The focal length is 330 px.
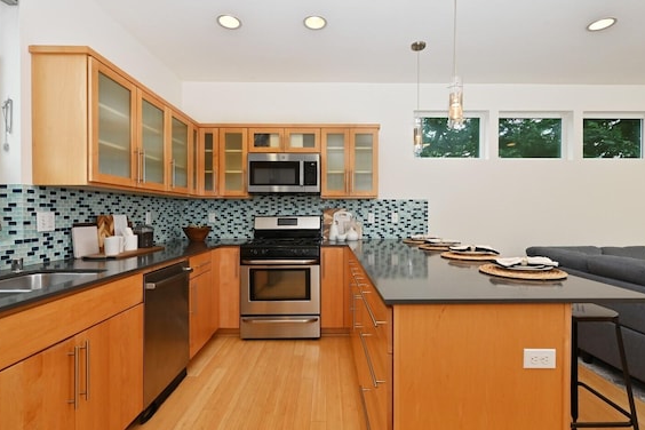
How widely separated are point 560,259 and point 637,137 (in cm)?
243

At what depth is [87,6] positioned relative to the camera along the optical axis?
2.32 meters

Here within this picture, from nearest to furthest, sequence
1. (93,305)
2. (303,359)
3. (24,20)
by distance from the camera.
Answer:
(93,305)
(24,20)
(303,359)

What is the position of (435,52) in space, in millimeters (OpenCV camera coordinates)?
(1033, -1491, 3045)

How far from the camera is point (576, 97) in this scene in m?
3.80

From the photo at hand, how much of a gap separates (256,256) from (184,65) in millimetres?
2052

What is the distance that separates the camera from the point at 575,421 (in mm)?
1868

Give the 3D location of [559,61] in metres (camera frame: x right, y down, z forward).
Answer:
(2.30, -1.49, 3.19)

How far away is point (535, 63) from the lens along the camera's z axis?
10.6ft

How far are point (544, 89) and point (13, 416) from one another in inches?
194

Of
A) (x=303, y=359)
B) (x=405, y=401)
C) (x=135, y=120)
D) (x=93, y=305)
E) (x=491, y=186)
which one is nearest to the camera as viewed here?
(x=405, y=401)

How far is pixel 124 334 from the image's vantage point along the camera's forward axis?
172 centimetres

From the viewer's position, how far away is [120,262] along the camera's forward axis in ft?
6.60

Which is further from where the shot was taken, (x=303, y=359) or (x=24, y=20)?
(x=303, y=359)

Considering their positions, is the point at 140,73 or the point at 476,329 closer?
the point at 476,329

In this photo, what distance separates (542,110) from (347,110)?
2265 mm

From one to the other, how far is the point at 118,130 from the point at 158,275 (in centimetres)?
95

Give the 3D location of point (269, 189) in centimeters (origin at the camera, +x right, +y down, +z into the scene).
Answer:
(-54, -26, 342)

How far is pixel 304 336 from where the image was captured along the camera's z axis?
3163 mm

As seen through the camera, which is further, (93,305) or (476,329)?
(93,305)

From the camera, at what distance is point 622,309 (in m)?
2.23

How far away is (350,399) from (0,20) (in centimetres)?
292

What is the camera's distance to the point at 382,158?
12.5 ft
